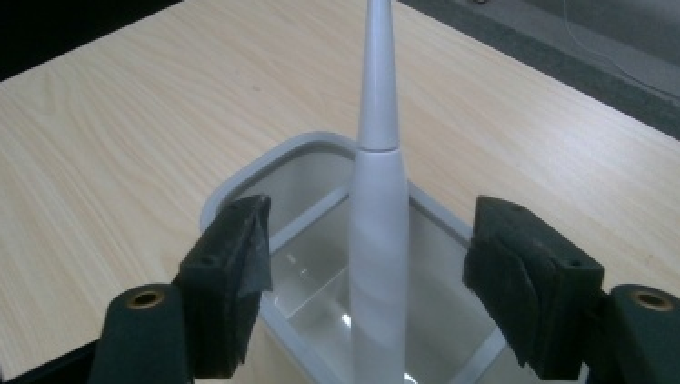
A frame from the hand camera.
The image puts the spot at pixel <371, 137> at a depth of 14.2 centimeters.
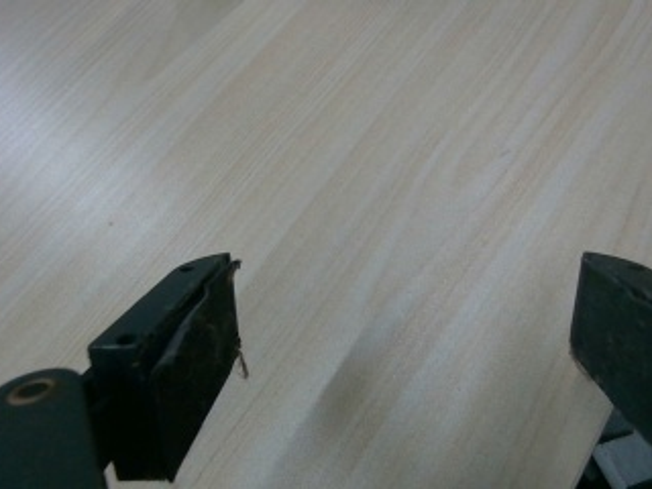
The image puts the spot at pixel <573, 159> at a depth of 12.8 centimeters.
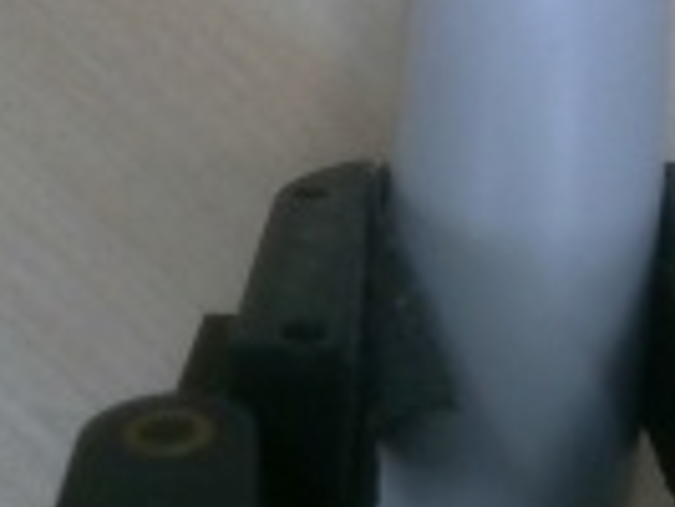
The image puts the spot at pixel <403, 266> at a depth of 9.2 centimeters.
